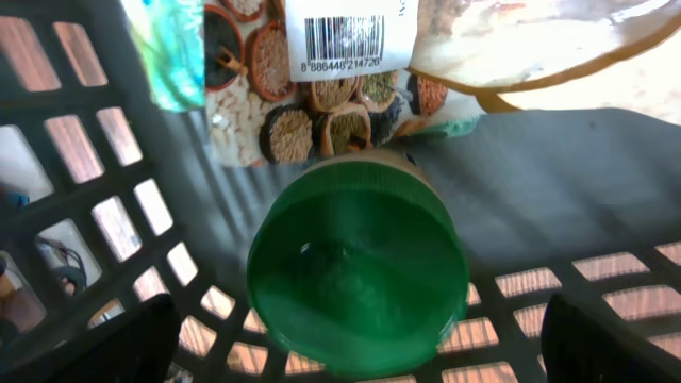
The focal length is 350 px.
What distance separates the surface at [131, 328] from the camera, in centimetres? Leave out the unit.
7.6

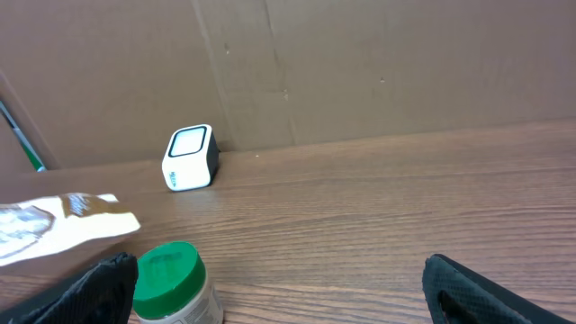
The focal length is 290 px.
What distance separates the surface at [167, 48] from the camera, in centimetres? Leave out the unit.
63.1

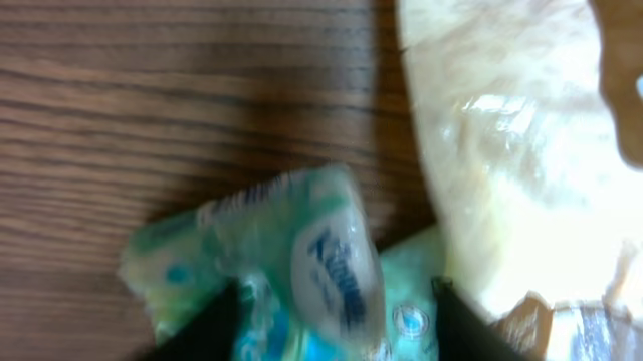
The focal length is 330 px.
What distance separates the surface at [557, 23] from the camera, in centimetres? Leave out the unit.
10.3

